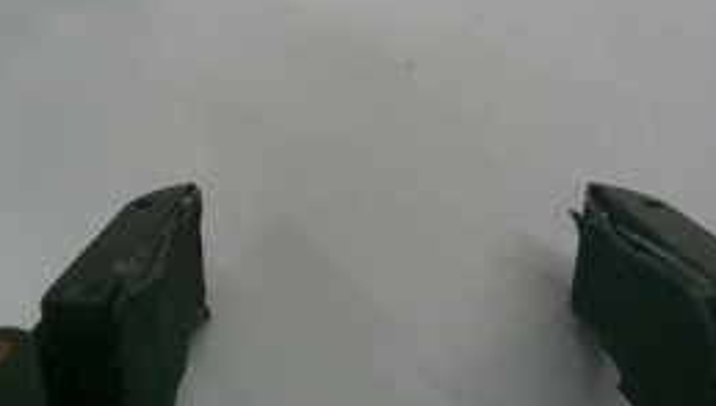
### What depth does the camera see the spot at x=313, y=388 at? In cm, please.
Roughly 10.0 centimeters from the viewpoint.

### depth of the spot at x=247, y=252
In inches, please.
Maybe 4.4 inches.

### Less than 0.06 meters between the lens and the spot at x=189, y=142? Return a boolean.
False

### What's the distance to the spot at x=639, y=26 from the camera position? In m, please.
I'd estimate 0.142 meters.

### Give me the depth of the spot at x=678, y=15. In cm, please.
About 14.4 centimeters from the camera.

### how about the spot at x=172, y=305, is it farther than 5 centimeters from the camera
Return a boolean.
True

